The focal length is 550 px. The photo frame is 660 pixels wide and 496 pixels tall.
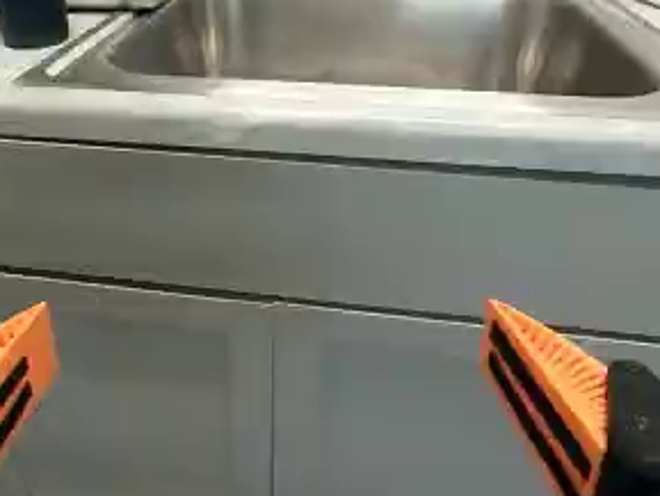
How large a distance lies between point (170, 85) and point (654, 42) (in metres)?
0.501

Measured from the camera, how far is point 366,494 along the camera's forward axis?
2.465 ft

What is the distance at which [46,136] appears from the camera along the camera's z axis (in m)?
0.445

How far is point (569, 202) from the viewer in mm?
465

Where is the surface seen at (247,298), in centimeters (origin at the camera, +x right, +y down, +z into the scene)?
(-8.6, 5.1, 56.6)

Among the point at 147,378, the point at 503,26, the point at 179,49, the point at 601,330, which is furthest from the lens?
the point at 503,26

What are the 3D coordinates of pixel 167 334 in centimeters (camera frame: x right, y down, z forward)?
(-18.3, 9.7, 60.6)

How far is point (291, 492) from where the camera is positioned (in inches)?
29.97

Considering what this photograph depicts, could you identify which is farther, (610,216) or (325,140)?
(610,216)

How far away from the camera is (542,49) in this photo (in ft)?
2.636

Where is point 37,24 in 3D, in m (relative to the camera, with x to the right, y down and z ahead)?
(-0.303, -0.232, 0.515)

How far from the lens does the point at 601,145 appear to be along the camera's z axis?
431 millimetres

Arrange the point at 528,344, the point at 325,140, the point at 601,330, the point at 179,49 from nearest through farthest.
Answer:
the point at 528,344 → the point at 325,140 → the point at 601,330 → the point at 179,49

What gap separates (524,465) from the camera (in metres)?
0.686

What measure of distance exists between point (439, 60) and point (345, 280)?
0.470m

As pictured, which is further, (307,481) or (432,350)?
(307,481)

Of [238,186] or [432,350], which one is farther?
[432,350]

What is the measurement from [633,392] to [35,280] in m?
0.578

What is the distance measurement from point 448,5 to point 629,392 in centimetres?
78.0

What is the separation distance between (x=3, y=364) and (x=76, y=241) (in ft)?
1.389

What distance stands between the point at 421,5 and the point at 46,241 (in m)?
0.619

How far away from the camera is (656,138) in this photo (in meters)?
0.429

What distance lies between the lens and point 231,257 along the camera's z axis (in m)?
0.528
